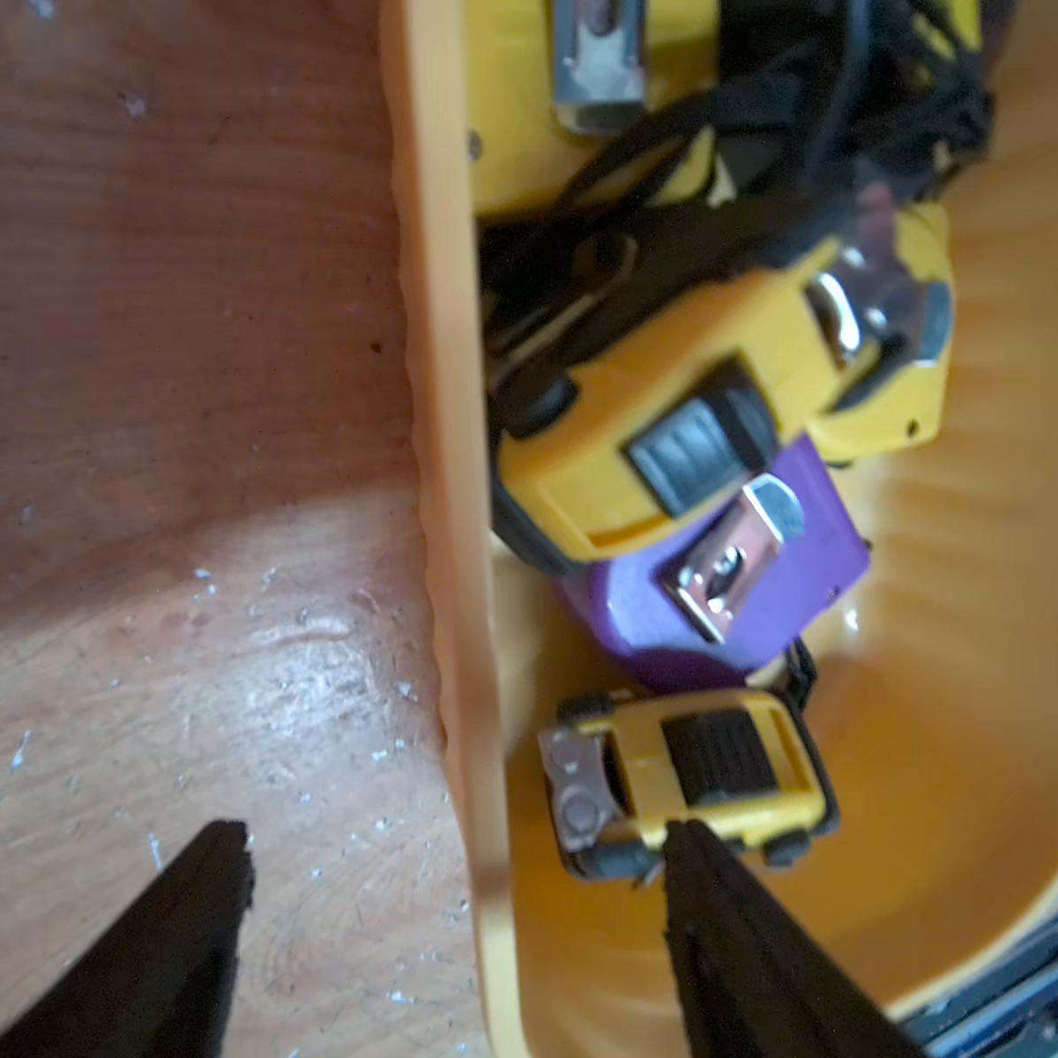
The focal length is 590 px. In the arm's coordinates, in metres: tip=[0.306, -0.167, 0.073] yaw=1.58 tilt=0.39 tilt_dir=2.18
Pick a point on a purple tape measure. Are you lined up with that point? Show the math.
Purple tape measure: pixel (699, 607)
Going straight down, the gripper lands at: (369, 675)
Error right in the image ≈ 0.066 m
Error up in the image ≈ 0.022 m
Image right, in the arm's axes = (cos(yaw), sin(yaw)) = (cos(1.58), sin(1.58)) = (-0.009, 1.000)
Image up, in the arm's axes = (-sin(yaw), cos(yaw)) = (-1.000, -0.009)
Move = error right × image right + error up × image up = 0.066 × (-0.009, 1.000) + 0.022 × (-1.000, -0.009) = (-0.023, 0.066) m
Target = tip + move = (0.306, -0.167) + (-0.023, 0.066) = (0.283, -0.101) m
Distance to move = √((-0.023)² + 0.066²) = 0.070 m
Lined up (within 0.02 m)? 0.070 ≥ 0.02, so no
